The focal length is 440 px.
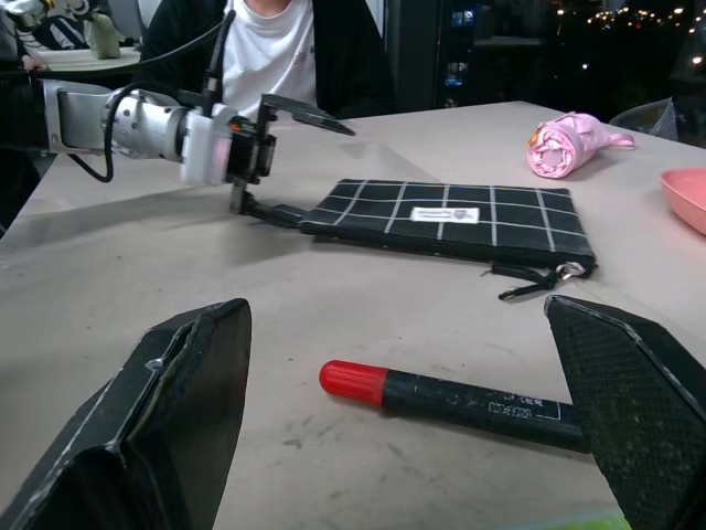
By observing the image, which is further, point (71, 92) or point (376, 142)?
point (376, 142)

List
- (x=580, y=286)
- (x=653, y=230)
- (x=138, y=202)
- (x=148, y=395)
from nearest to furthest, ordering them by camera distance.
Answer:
(x=148, y=395)
(x=580, y=286)
(x=653, y=230)
(x=138, y=202)

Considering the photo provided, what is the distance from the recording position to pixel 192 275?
31.9 cm

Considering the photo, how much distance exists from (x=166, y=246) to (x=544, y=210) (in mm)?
316

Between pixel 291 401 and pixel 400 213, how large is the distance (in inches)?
7.74

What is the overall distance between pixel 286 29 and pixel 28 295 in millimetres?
734

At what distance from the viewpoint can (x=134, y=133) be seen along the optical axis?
0.342m

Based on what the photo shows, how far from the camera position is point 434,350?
9.52 inches

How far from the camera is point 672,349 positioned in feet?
0.224

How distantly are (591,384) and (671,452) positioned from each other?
2.1cm

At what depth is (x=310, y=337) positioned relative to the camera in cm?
25.4

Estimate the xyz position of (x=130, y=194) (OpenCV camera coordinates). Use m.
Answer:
(-0.234, -0.075, 0.467)

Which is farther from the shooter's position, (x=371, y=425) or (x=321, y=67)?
(x=321, y=67)

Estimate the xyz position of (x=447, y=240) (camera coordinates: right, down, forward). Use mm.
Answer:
(74, -18, 321)

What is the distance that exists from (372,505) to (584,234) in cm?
25.6

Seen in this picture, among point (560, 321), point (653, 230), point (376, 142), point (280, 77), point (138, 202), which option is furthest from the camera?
point (280, 77)

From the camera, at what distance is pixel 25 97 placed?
0.324 m

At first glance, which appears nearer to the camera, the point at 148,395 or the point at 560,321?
the point at 148,395

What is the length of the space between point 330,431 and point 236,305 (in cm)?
12.7

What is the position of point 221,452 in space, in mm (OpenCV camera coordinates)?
(-23, 34, 77)

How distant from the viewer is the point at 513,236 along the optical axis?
321 mm

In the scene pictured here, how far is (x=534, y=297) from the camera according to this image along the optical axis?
0.931ft

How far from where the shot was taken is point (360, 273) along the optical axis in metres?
0.317
